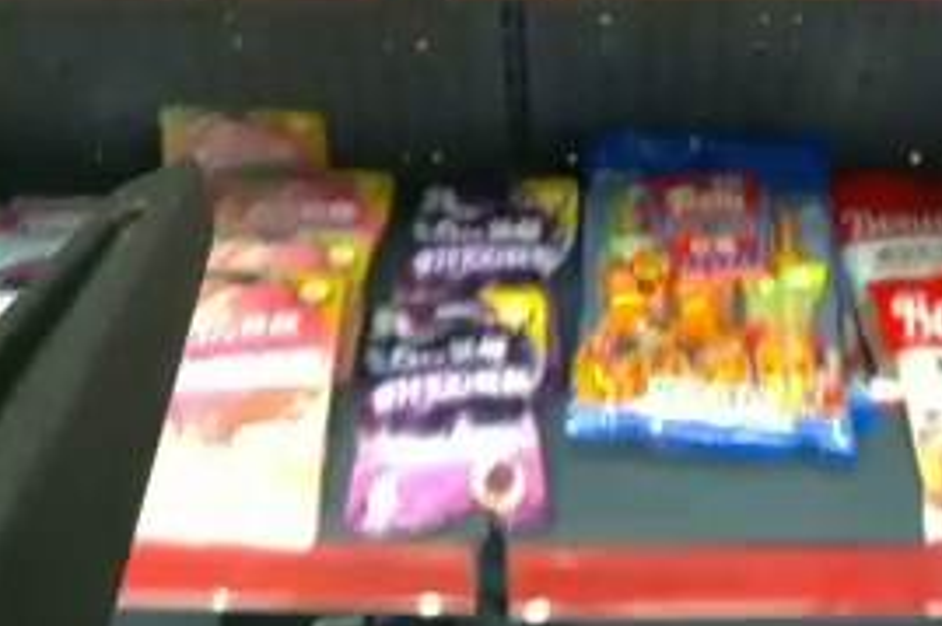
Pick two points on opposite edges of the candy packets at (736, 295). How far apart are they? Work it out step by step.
Actual size: about 15.7 cm
Endpoints: (583, 284), (844, 303)
Size in pixels = sqrt((844 - 583)^2 + (303 - 284)^2) = 262 px
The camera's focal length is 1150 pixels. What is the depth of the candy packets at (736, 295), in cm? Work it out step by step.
Distance = focal length * actual size / size in pixels = 1150 * 15.7 / 262 = 68.9 cm
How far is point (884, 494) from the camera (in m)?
0.636
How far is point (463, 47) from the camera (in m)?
0.739
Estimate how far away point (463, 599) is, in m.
0.632
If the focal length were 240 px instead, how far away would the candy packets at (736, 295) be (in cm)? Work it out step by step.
Distance = focal length * actual size / size in pixels = 240 * 15.7 / 262 = 14.4 cm
